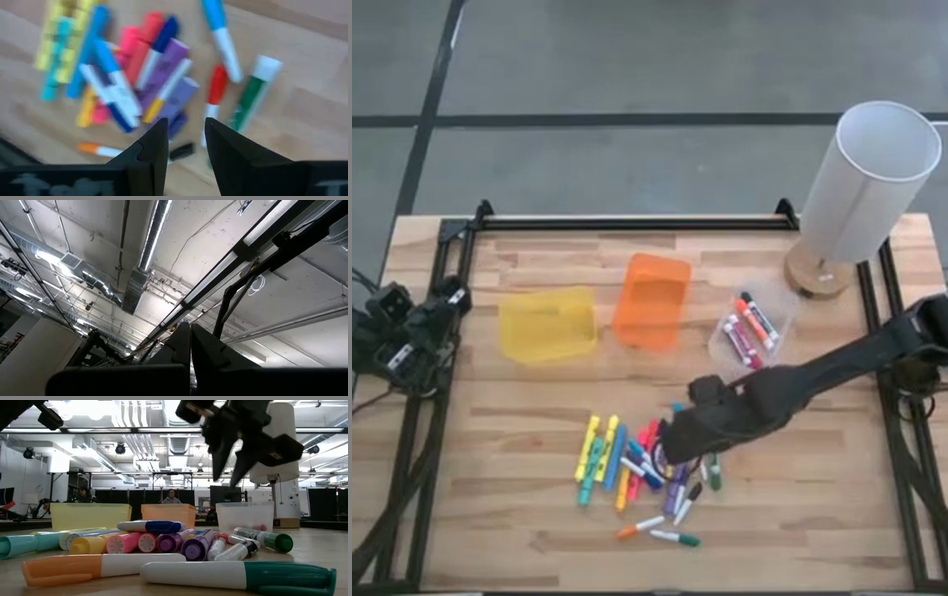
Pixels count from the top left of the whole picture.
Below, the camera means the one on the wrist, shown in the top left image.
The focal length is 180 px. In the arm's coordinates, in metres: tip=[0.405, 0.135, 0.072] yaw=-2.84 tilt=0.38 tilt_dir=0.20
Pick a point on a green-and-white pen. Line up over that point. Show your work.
Green-and-white pen: pixel (251, 95)
Going straight down, the gripper lands at: (211, 95)
Offset right in the image ≈ 0.035 m
Offset up in the image ≈ 0.005 m
Image right, in the arm's axes = (cos(yaw), sin(yaw)) = (cos(-2.84), sin(-2.84)) = (-0.955, -0.297)
Image up, in the arm's axes = (-sin(yaw), cos(yaw)) = (0.297, -0.955)
Move = offset right × image right + offset up × image up = 0.035 × (-0.955, -0.297) + 0.005 × (0.297, -0.955) = (-0.032, -0.015) m
New position = tip + move = (0.405, 0.135) + (-0.032, -0.015) = (0.373, 0.120) m
Length of the move = √((-0.032)² + (-0.015)²) = 0.035 m
Lined up before moving (within 0.02 m)? 0.035 ≥ 0.02, so no
